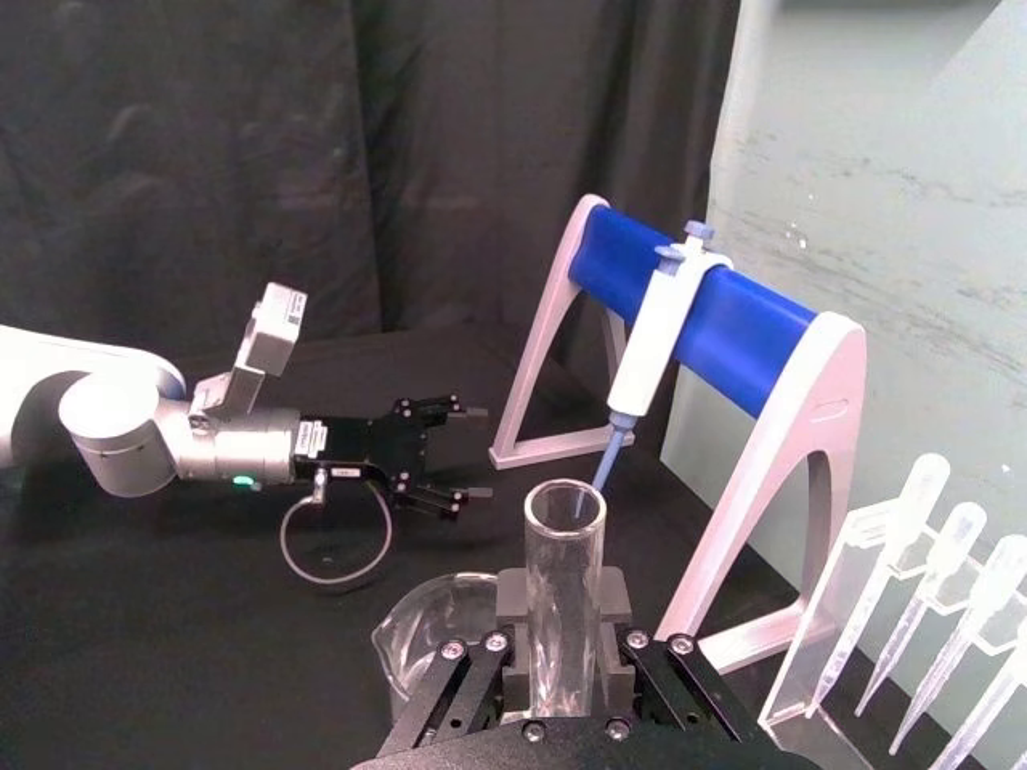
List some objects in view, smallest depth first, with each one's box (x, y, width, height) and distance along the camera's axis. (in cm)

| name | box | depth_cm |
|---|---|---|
| clear plastic transfer pipette | [855, 502, 132, 215] | 29.8 |
| clear plastic transfer pipette | [806, 454, 144, 265] | 30.6 |
| clear plastic transfer pipette | [889, 534, 138, 220] | 31.1 |
| clear glass beaker | [371, 573, 126, 149] | 37.1 |
| white and blue micropipette | [592, 221, 140, 270] | 41.3 |
| clear acrylic pipette rack | [759, 499, 268, 271] | 42.0 |

